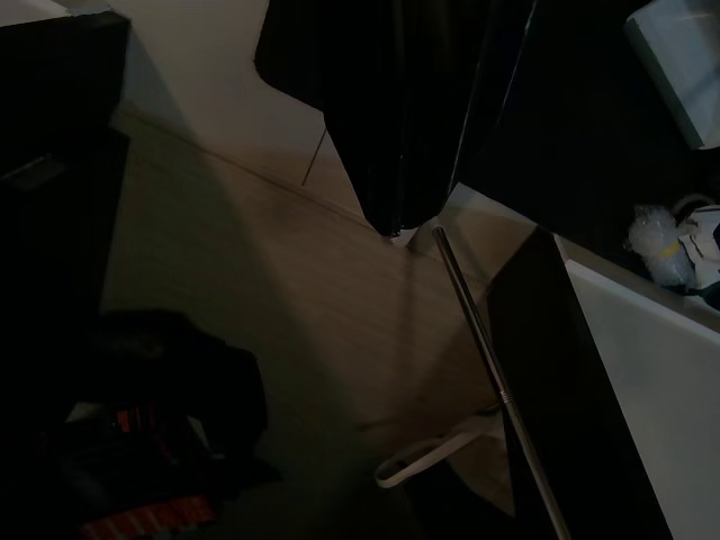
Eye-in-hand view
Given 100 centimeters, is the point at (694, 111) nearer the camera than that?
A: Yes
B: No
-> A
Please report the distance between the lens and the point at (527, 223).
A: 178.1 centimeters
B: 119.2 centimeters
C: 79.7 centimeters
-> C
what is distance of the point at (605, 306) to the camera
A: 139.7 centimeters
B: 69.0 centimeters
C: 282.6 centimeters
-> B
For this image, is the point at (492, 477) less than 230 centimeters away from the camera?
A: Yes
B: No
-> A
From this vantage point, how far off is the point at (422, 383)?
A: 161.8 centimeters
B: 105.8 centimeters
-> B
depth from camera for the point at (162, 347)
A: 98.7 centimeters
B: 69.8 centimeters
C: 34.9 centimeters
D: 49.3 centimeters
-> A
